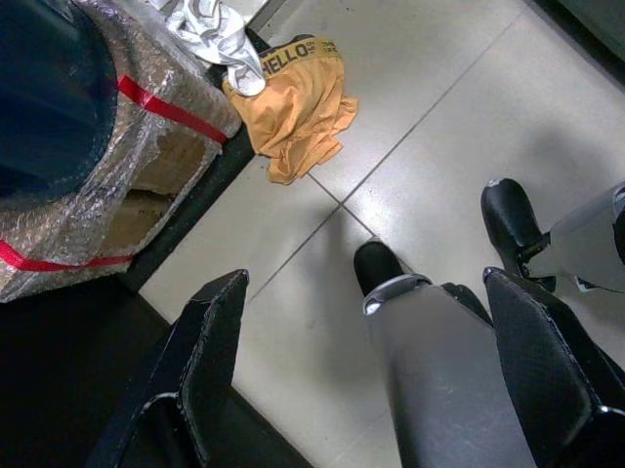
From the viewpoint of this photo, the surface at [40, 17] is 11.6 in away.
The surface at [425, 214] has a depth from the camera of 24.4 in.
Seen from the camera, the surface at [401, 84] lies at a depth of 23.9 in.
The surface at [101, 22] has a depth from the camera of 14.8 in.
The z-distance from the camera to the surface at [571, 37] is 22.6 in.
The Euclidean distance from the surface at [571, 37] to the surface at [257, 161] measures 20.0 in.
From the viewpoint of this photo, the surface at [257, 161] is 24.9 in away.
